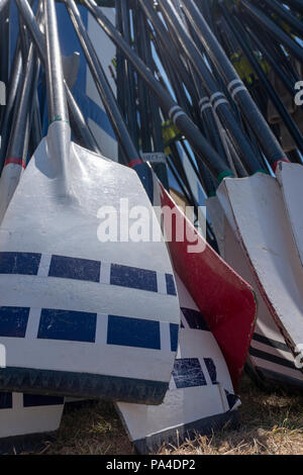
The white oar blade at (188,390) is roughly 22.0cm across.
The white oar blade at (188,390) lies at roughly 99.2cm from the camera.
